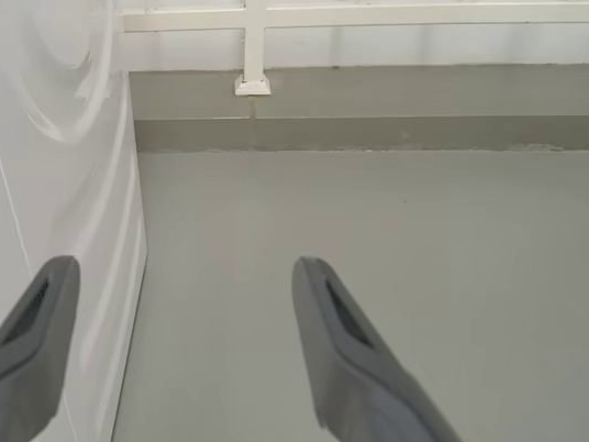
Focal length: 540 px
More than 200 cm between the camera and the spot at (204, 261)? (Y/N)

N

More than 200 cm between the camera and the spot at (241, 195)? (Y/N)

N

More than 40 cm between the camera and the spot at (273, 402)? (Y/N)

Y

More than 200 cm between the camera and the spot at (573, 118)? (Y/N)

N

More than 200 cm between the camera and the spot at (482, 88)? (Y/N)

N

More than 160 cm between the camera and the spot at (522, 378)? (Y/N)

N

